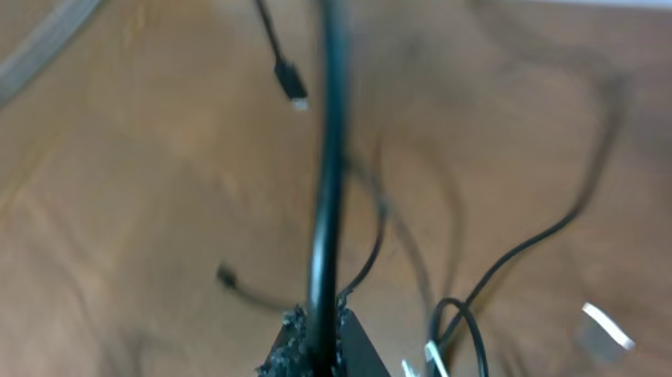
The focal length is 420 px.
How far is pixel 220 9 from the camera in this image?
0.72m

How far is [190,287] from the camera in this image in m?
0.49

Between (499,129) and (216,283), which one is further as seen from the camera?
(216,283)

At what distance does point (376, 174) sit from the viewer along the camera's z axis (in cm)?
45.2

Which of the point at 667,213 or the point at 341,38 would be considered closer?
the point at 667,213

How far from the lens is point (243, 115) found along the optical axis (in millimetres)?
581

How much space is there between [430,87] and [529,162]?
138 millimetres

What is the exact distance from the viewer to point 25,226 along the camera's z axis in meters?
0.69

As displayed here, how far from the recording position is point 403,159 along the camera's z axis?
1.465ft

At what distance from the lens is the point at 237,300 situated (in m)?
0.46

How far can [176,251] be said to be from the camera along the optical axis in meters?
0.52

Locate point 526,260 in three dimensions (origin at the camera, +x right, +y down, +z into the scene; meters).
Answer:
(0.158, 0.060, 0.358)

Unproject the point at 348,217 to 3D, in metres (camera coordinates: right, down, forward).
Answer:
(0.012, 0.031, 0.444)

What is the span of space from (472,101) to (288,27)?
31.3cm

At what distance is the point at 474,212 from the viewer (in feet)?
1.29

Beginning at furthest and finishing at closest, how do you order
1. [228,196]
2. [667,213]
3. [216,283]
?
1. [228,196]
2. [216,283]
3. [667,213]

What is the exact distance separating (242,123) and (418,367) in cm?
38.2

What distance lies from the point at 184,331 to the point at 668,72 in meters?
0.54

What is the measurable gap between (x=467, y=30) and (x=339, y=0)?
0.667 feet

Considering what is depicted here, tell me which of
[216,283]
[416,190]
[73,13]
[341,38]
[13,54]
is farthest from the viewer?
[73,13]

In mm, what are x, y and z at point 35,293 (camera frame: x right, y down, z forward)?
(-460, 161, 606)

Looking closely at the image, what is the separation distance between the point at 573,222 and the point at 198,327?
15.24 inches

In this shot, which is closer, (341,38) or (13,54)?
(341,38)
